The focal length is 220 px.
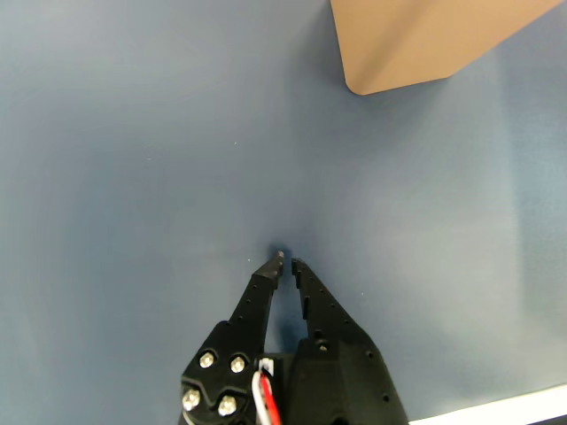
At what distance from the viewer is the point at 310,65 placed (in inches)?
5.37

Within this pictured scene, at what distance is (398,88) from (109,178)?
19.4 cm

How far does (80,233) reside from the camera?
145mm

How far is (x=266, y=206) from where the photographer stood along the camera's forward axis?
0.142 m

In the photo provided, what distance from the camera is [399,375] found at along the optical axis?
0.479 ft

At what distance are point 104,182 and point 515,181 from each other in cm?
26.8

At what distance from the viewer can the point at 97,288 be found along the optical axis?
147 mm

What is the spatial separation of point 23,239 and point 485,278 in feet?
1.019

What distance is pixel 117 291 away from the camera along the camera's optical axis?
147 millimetres

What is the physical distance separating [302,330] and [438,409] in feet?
0.359

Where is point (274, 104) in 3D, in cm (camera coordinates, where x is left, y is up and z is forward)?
(0.2, 6.9, 13.8)

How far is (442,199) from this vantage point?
140 mm

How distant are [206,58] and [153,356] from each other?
0.200 metres

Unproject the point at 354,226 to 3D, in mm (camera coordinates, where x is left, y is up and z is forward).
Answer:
(-51, -9, 142)

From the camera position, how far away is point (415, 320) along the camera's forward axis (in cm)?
14.4

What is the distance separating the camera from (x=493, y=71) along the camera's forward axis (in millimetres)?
135

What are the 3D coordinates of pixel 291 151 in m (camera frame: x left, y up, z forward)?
(-0.009, 0.039, 0.140)

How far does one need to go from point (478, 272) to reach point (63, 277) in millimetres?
278
